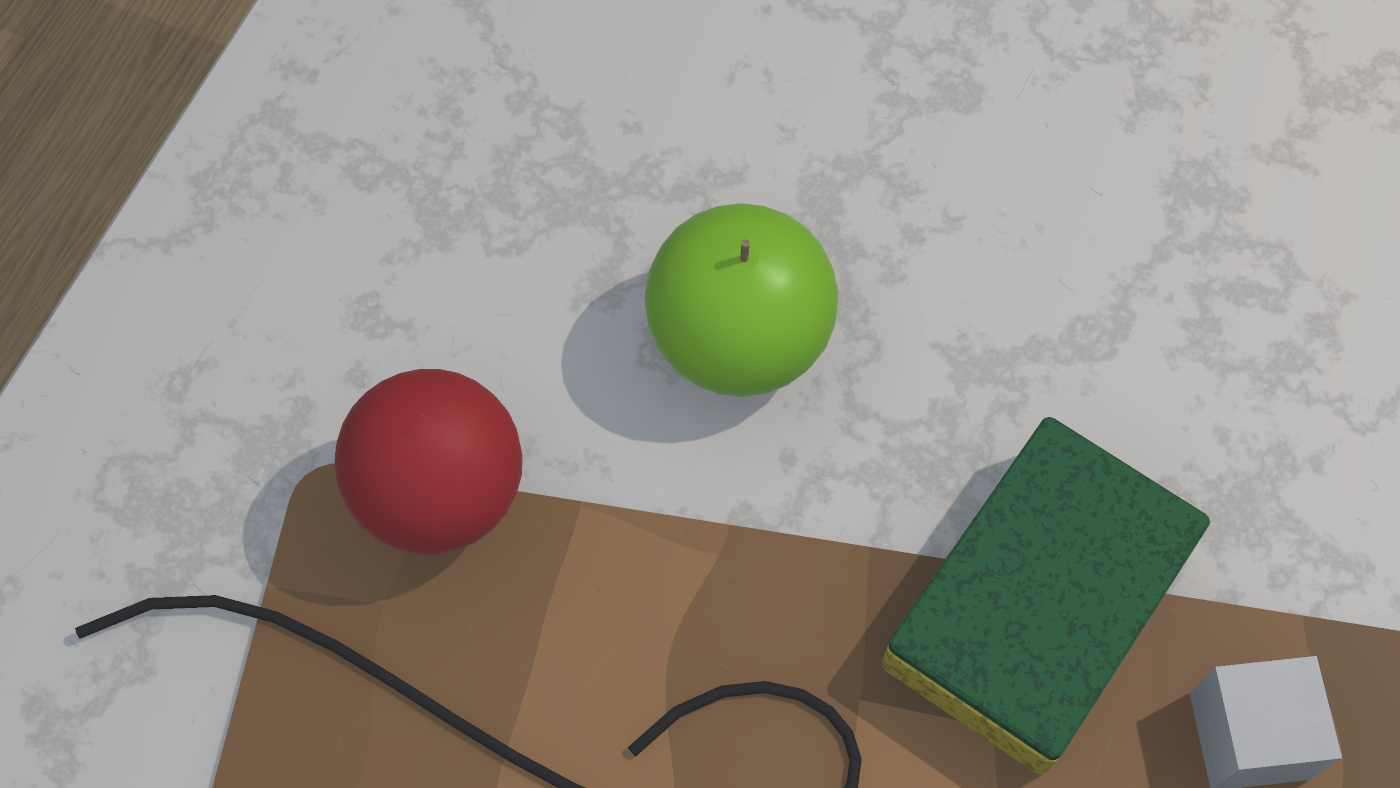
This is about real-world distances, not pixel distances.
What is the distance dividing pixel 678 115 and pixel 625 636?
0.624 ft

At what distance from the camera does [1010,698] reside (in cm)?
54.2

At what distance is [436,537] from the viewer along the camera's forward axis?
551 millimetres

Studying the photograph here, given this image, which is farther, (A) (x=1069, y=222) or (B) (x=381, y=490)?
(A) (x=1069, y=222)

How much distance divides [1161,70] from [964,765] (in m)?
0.263

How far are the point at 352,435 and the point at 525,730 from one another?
10.4 cm

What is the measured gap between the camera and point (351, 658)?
1.866 ft

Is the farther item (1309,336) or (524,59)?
(524,59)

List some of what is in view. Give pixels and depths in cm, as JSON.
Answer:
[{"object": "sponge", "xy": [1044, 594], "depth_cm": 55.5}]

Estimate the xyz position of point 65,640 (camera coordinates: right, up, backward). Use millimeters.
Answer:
(-196, -76, -576)

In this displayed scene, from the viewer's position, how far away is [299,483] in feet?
1.952

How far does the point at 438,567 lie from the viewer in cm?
58.4

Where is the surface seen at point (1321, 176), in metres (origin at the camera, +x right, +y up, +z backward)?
(0.216, 0.076, -0.647)

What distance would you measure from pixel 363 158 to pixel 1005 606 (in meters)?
0.269

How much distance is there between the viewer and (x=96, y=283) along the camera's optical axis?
2.051 feet

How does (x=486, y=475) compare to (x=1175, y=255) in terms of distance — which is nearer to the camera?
(x=486, y=475)

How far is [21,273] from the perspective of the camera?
1611 mm

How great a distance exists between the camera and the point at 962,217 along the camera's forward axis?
63.9cm
